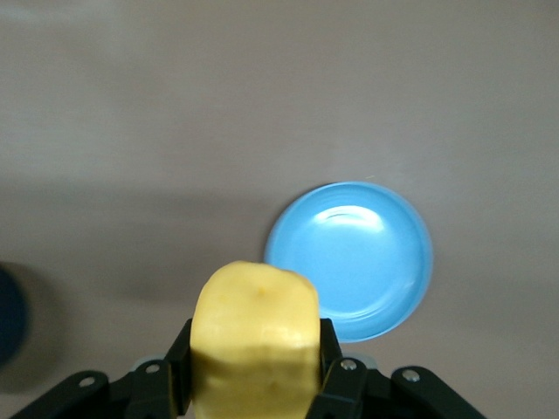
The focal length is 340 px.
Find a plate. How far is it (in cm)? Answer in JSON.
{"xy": [366, 263], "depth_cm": 42.2}
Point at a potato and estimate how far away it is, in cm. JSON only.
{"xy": [254, 335], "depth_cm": 12.6}
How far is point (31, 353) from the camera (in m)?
0.435
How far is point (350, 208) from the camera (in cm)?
41.8
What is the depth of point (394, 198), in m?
0.406
